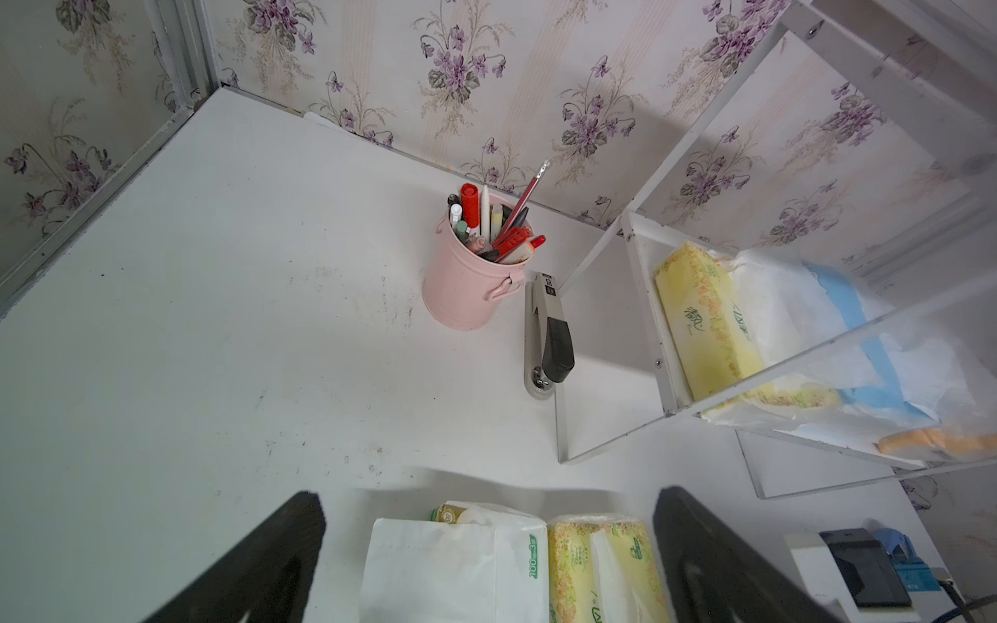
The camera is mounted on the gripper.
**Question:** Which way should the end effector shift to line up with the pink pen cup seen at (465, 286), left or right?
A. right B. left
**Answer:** B

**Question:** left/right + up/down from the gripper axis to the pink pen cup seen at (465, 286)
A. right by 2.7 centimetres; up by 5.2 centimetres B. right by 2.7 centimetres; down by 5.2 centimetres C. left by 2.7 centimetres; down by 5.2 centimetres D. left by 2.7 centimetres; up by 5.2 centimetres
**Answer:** C

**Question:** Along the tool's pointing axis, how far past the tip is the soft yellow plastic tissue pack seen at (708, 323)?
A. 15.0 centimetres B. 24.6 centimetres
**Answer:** A

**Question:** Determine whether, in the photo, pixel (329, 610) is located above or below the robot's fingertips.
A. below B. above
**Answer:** A

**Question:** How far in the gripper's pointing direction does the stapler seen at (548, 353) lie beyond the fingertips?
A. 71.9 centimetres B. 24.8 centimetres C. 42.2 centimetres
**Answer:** B

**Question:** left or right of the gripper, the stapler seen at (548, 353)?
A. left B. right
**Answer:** B

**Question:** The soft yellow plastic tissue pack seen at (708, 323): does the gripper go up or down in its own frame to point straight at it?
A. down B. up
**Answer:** A

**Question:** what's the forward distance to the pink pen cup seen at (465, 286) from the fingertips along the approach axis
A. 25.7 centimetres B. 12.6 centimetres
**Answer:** A

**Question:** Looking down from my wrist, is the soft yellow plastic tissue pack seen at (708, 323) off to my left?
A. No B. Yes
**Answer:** A

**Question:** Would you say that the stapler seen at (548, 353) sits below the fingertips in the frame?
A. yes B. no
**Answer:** B

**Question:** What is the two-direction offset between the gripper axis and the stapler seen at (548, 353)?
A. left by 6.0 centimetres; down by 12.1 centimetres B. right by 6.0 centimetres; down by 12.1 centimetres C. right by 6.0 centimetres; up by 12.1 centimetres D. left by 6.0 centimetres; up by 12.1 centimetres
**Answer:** B

